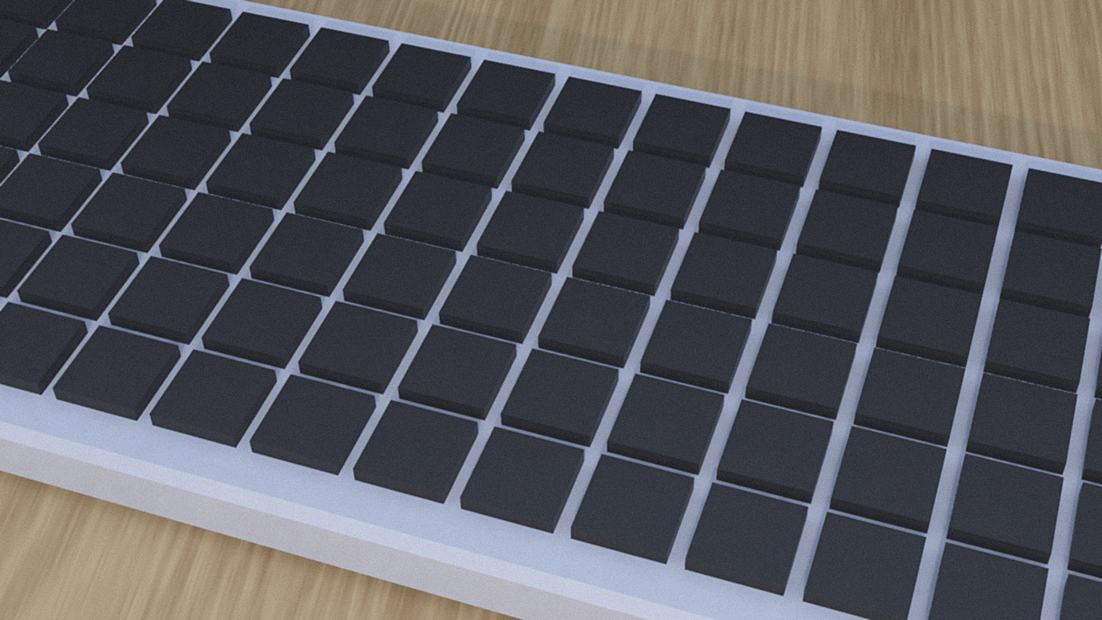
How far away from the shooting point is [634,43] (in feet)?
1.248

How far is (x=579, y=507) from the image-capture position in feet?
0.870

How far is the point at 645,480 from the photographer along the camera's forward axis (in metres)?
0.269

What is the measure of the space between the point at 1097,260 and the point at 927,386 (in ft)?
0.156

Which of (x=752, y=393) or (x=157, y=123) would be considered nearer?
(x=752, y=393)

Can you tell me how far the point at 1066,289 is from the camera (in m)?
0.298

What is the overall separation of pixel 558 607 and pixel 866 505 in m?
0.052

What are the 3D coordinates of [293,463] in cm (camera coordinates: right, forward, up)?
(-4.3, 27.6, -2.6)

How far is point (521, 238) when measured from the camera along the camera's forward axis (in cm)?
31.0

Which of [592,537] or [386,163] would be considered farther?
[386,163]

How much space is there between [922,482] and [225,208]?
0.141 meters

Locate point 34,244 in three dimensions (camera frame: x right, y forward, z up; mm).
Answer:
(-98, 311, 12)

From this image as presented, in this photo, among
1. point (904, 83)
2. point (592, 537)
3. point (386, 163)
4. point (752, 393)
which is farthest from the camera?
point (904, 83)

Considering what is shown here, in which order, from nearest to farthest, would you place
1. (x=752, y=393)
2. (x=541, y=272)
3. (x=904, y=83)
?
(x=752, y=393), (x=541, y=272), (x=904, y=83)

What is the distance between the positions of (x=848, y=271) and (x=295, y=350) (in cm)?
10.2

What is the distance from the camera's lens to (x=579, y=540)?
0.867 feet

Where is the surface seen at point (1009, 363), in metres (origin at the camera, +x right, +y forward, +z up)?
(0.080, 0.285, -0.009)

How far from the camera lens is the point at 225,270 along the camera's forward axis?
0.309 meters

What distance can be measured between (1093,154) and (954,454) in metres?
0.106

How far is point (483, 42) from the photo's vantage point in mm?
382

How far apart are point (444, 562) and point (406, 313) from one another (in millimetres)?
54

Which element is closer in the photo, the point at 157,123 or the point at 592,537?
the point at 592,537

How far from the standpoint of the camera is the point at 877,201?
1.047 ft
